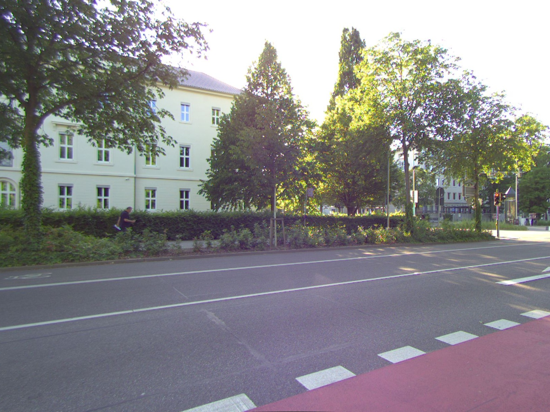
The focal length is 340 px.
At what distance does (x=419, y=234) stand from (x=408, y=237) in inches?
34.3

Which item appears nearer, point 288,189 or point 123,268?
point 123,268

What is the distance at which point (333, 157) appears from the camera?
78.2 feet

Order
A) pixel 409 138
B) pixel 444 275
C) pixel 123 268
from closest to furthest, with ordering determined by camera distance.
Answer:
1. pixel 444 275
2. pixel 123 268
3. pixel 409 138

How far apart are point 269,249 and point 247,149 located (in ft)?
13.4

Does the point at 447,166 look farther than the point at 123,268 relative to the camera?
Yes

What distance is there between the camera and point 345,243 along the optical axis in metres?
15.6

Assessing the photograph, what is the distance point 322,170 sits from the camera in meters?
23.1

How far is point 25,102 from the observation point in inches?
426

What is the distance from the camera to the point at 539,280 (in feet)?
23.0

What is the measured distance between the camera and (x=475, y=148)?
20701 mm

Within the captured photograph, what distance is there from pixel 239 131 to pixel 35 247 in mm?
7809

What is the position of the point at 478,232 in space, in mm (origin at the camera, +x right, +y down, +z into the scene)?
(13043, 1668, 20931)

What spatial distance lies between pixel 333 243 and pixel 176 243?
23.2ft

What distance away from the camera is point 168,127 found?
107ft

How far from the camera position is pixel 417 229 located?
18.4 meters

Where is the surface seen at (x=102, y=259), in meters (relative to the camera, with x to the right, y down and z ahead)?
(-5.36, 1.62, 10.90)

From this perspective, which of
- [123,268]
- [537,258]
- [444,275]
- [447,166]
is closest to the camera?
[444,275]

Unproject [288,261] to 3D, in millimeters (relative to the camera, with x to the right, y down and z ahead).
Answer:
(439, 1631, 10414)

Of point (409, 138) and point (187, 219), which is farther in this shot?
point (187, 219)

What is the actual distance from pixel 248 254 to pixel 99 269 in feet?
15.5

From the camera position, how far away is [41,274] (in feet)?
27.8

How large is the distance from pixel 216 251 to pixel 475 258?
878 centimetres
